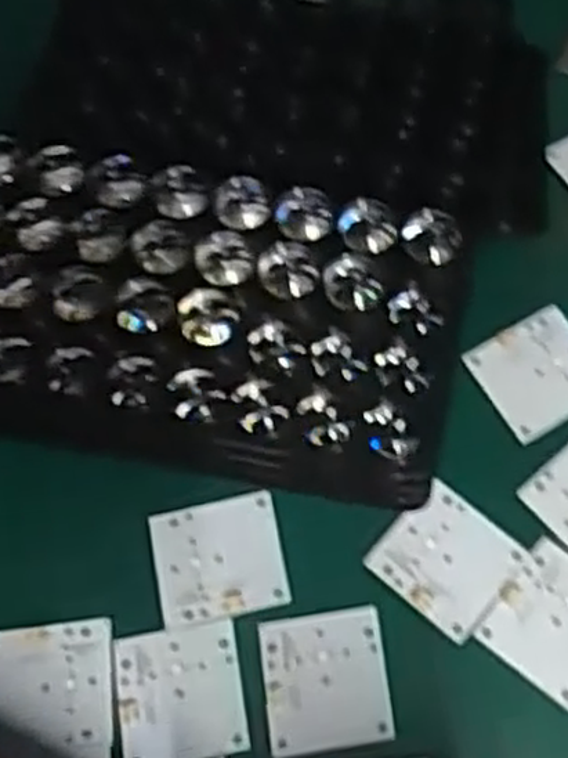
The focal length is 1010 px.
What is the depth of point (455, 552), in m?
0.383
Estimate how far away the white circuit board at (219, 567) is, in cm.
38.7
